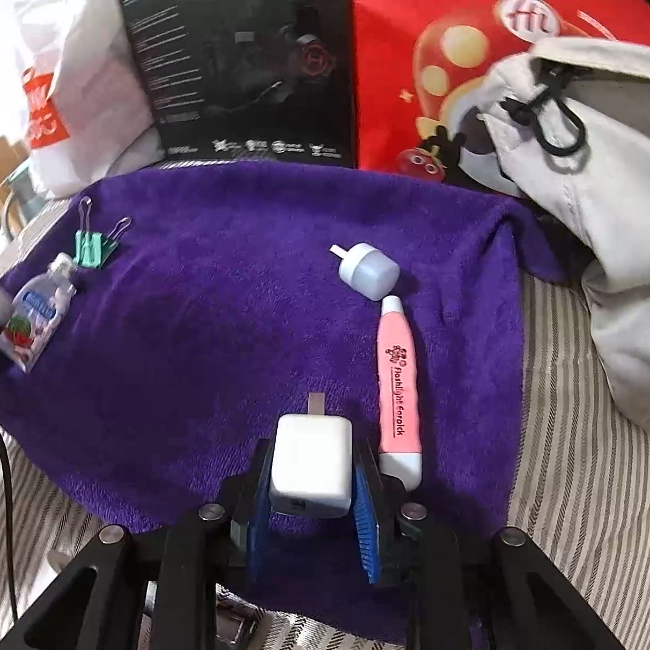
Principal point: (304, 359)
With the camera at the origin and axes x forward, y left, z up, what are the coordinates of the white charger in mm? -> (101, 0, -27)
